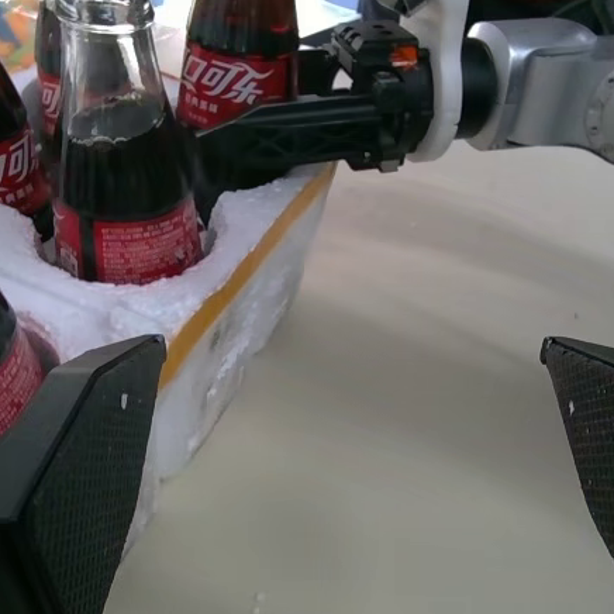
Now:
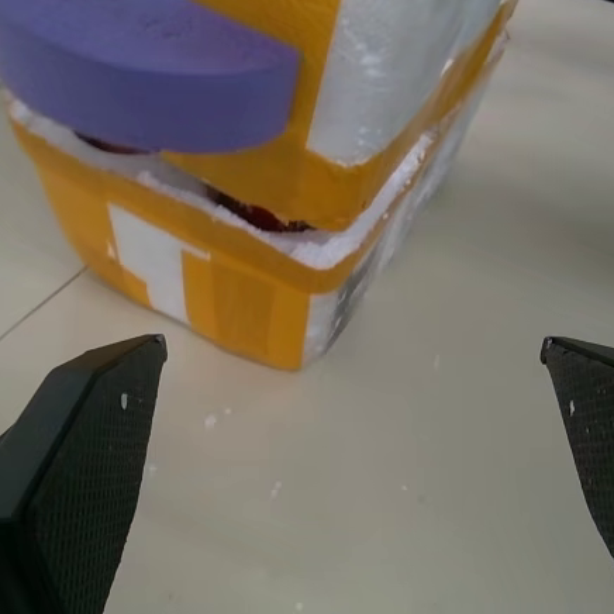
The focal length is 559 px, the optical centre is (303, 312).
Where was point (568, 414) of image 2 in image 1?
on the gripper
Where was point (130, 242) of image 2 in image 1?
out of view
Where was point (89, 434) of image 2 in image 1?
on the gripper
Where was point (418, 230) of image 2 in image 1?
[254, 382]
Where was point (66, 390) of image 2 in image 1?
on the gripper
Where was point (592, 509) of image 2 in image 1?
on the gripper
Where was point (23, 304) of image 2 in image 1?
out of view
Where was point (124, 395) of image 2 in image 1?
on the gripper
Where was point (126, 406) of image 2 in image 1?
on the gripper
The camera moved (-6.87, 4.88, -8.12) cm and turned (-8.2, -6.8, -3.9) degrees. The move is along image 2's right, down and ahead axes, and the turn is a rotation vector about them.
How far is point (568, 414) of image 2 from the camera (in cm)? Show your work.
In image 1: it moves with the camera, so can't triangulate
Estimated depth ≈ 9.4 cm
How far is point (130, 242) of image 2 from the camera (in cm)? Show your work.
In image 1: out of view, so can't triangulate
Estimated depth ≈ 25.9 cm
